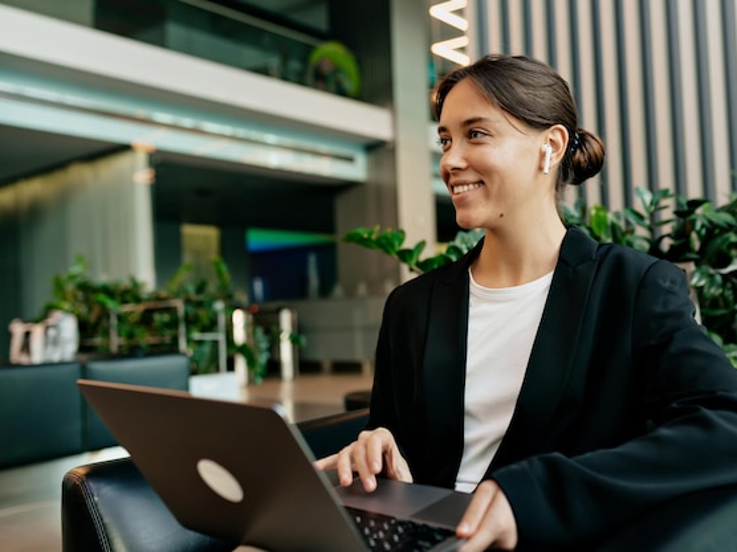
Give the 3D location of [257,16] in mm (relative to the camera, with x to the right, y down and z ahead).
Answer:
(-1363, -3201, 8933)

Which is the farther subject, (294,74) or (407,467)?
(294,74)

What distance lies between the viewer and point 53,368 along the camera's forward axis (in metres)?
3.29

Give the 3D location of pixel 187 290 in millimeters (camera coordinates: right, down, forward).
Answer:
(-1800, 145, 7230)

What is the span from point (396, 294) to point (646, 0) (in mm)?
1756

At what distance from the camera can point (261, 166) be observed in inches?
346

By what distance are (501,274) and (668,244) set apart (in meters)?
1.41

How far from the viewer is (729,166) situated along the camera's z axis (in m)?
2.36

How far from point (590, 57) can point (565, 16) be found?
188 mm

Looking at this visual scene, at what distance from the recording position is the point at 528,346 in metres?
1.08

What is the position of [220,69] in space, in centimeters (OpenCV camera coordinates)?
(-155, -217, 762)

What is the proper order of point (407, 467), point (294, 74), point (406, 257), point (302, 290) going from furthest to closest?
point (302, 290) > point (294, 74) > point (406, 257) > point (407, 467)

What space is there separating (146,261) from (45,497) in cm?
478

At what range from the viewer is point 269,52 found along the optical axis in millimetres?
8546

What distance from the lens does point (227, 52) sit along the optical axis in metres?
7.95

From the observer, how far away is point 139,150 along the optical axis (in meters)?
7.62

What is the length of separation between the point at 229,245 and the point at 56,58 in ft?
27.9

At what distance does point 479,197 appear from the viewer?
110 centimetres

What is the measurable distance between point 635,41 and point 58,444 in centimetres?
290

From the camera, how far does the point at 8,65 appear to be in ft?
20.6

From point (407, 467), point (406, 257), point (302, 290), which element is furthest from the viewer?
point (302, 290)

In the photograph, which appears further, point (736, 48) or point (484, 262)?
point (736, 48)

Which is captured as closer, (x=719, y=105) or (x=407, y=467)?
(x=407, y=467)
